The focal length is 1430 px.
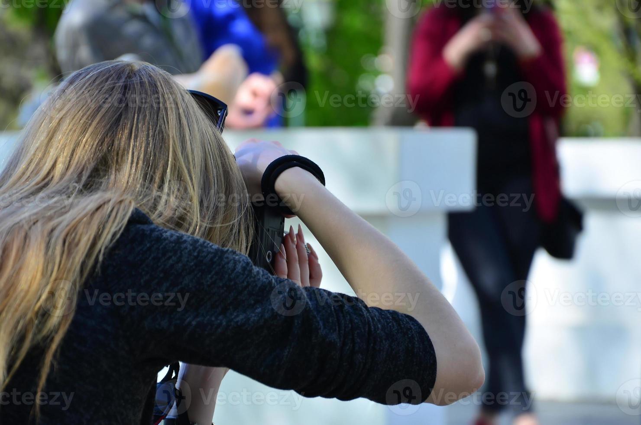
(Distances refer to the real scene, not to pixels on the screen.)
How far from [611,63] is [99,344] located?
18142mm

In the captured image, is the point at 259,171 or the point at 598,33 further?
the point at 598,33

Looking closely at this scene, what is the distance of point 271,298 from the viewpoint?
2.17 metres

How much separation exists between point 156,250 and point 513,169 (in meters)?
4.93

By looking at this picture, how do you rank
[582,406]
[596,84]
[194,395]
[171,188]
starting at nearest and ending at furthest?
[171,188] < [194,395] < [582,406] < [596,84]

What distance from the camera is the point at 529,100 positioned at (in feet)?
22.5

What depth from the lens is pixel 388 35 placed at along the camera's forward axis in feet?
49.7

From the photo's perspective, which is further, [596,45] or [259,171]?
[596,45]

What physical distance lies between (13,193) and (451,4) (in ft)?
16.8

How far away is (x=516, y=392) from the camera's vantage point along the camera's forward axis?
670 cm

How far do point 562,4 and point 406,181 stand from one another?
12958 millimetres

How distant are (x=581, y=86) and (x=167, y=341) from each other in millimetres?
27719

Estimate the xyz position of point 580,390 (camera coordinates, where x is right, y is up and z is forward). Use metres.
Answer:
(1.64, -1.13, 9.06)

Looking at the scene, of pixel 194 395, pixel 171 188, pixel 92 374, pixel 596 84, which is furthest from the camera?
pixel 596 84

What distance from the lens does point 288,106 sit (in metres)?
14.0

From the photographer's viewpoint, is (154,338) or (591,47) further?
(591,47)

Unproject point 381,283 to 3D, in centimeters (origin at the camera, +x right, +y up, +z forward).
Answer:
(11, -13, 260)

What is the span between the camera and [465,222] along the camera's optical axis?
6.96 metres

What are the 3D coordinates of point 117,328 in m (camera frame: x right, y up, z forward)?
(-0.30, -0.17, 2.09)

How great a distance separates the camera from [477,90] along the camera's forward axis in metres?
7.01

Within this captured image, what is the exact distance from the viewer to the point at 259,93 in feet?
22.8

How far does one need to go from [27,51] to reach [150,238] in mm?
25661

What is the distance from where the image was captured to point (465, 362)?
245 cm
